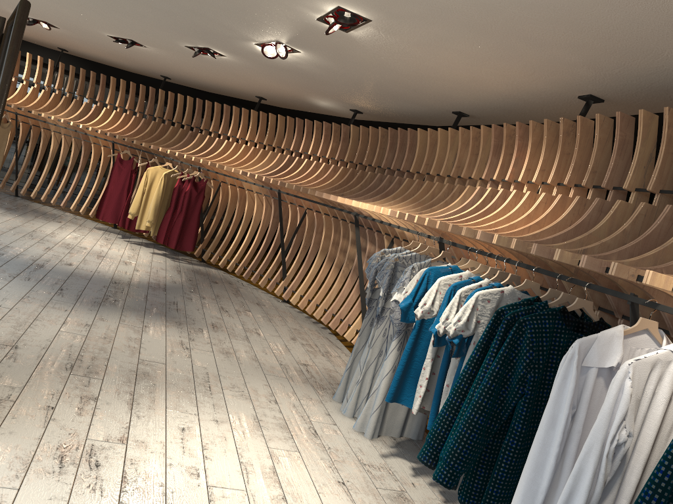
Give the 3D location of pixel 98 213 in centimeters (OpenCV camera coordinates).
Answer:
(-380, -45, 930)

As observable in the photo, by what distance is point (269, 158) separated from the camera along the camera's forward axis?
8.64 m

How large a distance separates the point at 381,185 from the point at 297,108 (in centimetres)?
328

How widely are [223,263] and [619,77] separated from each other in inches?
247

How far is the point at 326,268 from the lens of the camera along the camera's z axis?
745cm

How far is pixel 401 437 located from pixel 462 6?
9.46 feet

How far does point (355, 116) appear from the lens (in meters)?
7.97

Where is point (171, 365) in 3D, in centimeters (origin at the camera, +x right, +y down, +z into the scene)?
(-120, 90, 424)

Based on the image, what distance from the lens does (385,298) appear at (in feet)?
13.6

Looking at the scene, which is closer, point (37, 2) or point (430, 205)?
point (430, 205)

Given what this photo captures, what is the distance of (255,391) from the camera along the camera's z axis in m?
4.22

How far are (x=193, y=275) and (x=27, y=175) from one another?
602 cm

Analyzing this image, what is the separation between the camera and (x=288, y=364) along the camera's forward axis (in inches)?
201

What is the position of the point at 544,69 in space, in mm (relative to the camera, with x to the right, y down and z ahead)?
(1452, -1208, 4067)

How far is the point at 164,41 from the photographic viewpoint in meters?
7.07

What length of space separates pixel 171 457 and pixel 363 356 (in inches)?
67.8

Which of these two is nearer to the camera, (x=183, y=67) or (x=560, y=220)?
(x=560, y=220)

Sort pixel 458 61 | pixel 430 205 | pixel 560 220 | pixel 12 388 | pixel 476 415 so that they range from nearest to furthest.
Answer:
pixel 476 415 < pixel 12 388 < pixel 560 220 < pixel 458 61 < pixel 430 205

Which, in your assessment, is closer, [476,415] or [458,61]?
[476,415]

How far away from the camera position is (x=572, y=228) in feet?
11.9

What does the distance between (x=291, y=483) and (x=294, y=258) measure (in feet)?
34.7

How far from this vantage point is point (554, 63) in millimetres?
3908

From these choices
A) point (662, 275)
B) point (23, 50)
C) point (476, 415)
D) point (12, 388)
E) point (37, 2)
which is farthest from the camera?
point (23, 50)
